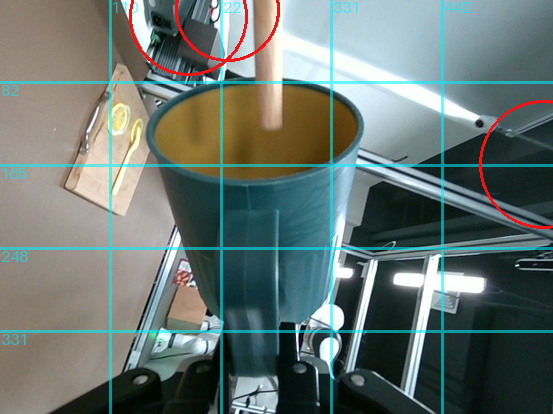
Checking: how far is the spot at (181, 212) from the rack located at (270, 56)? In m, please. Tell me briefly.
Somewhere around 0.065 m.
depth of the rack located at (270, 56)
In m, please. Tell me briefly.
The depth is 0.126 m.
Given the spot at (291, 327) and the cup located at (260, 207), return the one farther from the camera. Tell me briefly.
The spot at (291, 327) lies farther out.
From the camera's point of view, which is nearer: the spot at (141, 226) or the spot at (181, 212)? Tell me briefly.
The spot at (181, 212) is in front.
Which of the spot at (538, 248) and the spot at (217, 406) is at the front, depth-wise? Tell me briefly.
The spot at (217, 406) is closer to the camera.
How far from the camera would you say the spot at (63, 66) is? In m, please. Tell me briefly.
The camera is 0.458 m from the spot at (63, 66).
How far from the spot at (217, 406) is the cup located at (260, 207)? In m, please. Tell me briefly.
Around 0.069 m, point to point.
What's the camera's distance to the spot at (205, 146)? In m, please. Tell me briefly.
Approximately 0.160 m.
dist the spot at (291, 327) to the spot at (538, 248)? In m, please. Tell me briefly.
Somewhere around 0.984 m.
